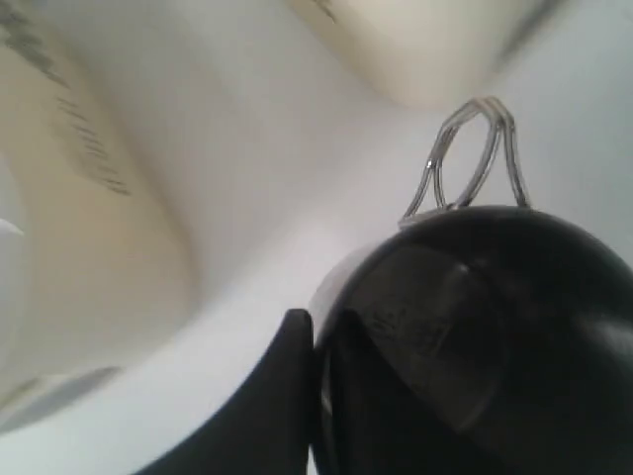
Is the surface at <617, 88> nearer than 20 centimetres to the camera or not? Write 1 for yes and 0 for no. 0
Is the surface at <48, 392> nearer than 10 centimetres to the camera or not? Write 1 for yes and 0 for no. 0
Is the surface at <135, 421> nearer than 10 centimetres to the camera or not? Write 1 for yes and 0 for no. 0
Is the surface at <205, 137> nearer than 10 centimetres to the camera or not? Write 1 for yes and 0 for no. 0
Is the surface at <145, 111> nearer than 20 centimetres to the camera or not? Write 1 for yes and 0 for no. 0
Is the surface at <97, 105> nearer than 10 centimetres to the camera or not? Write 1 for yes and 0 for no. 0
